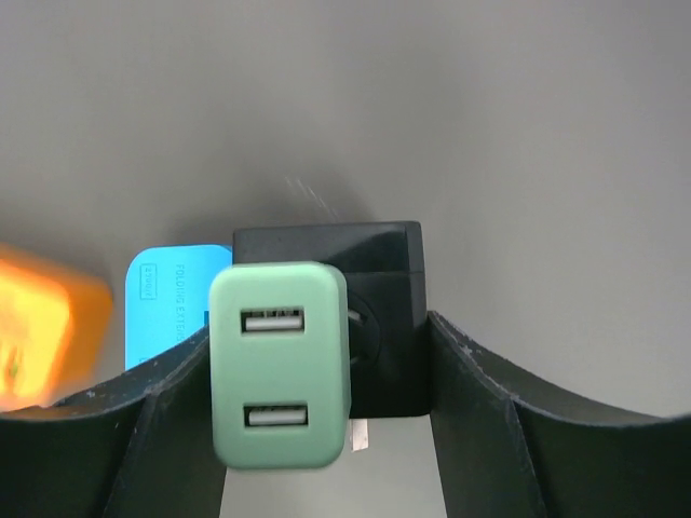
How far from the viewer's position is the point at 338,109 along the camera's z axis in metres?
0.196

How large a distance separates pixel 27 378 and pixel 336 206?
146mm

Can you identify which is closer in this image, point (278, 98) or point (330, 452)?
point (330, 452)

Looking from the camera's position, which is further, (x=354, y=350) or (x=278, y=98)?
(x=278, y=98)

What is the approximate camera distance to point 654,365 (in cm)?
19.7

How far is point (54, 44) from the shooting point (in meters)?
0.196

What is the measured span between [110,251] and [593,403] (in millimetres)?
200

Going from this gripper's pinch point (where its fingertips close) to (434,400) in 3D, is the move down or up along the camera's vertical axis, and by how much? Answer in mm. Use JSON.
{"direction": "down", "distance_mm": 22}

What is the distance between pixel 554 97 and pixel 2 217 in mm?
265

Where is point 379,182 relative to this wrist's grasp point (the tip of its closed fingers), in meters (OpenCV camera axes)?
(0.020, -0.057, 0.048)

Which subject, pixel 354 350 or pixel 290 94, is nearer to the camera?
pixel 354 350

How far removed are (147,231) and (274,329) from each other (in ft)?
0.442

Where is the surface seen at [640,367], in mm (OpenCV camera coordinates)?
(139, 49, 197)

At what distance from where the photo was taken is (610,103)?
19.5 centimetres

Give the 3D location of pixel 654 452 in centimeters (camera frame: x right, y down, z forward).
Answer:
(3.3, 2.0, 4.4)

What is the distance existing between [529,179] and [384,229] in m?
0.105

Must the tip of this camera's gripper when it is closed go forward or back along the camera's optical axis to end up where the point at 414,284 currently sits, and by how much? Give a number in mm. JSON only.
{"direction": "back", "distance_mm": 22}

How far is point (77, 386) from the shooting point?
0.192 metres

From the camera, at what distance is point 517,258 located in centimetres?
19.7

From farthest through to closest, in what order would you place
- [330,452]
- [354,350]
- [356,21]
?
[356,21], [354,350], [330,452]

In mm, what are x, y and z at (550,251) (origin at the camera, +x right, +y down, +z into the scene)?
(96, -5, 197)

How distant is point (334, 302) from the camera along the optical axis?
9.2 cm

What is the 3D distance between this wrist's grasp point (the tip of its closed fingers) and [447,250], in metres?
0.075

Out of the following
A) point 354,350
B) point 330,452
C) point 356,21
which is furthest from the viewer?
point 356,21

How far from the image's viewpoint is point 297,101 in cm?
19.6

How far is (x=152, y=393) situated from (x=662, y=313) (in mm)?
219

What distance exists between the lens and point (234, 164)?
197 millimetres
